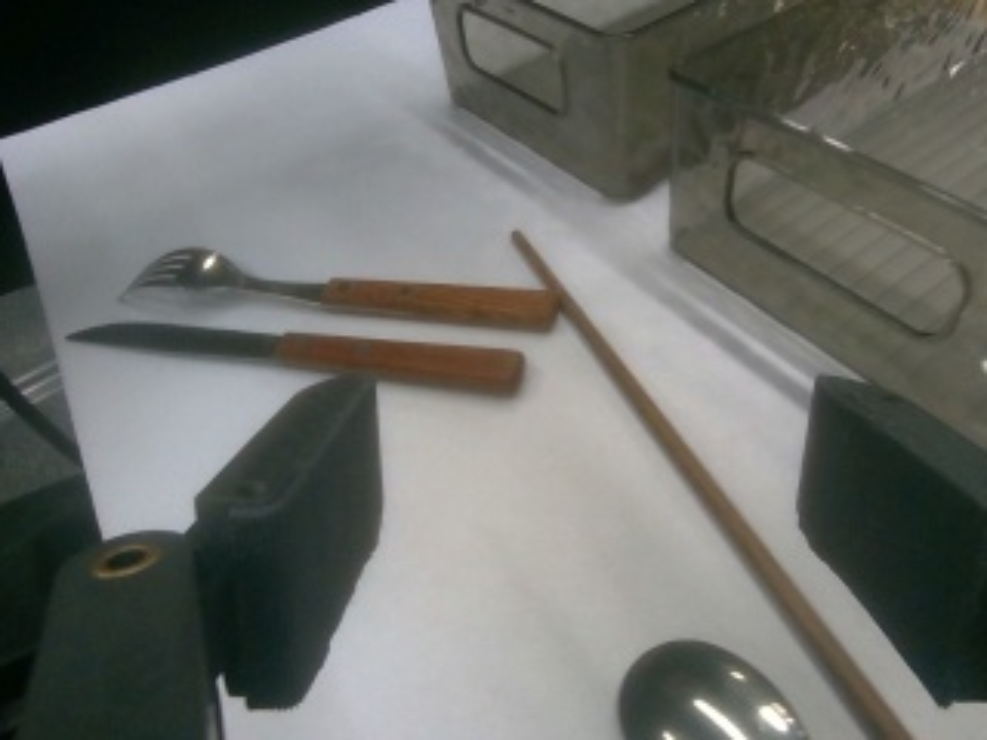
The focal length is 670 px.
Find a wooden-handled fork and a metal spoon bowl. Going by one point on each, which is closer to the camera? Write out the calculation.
Wooden-handled fork: pixel (340, 291), depth: about 27.6 cm
Metal spoon bowl: pixel (710, 698), depth: about 16.9 cm
Comparison: 16.9 < 27.6
Closer: metal spoon bowl
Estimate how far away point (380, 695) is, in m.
0.179
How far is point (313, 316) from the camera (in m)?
0.280
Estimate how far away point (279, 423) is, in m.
0.084
